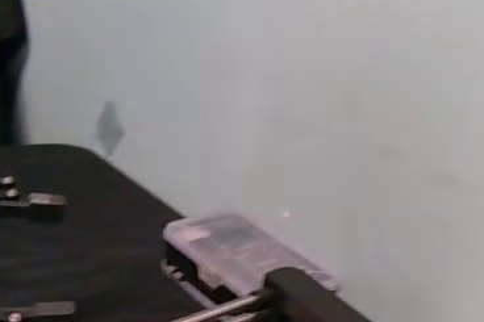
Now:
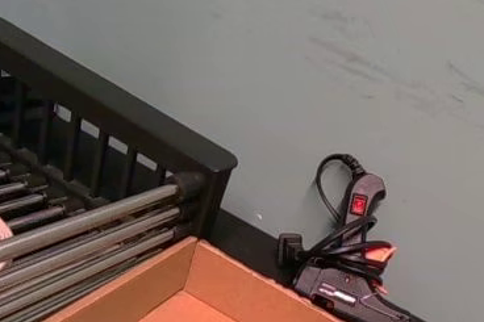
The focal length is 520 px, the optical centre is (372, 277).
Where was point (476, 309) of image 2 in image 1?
out of view
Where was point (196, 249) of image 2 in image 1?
out of view
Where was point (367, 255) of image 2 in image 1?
out of view
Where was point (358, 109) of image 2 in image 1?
out of view
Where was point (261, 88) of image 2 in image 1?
out of view
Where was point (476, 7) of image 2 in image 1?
out of view
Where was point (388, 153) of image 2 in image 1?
out of view
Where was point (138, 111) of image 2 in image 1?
out of view
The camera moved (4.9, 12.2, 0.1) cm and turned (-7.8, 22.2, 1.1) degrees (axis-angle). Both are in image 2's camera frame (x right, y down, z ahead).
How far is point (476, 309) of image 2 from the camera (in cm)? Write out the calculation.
Same point in image 1: out of view, so can't triangulate
Depth by eye: about 40.8 cm
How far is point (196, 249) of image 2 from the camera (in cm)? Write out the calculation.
Same point in image 1: out of view, so can't triangulate
Depth by eye: about 32.0 cm
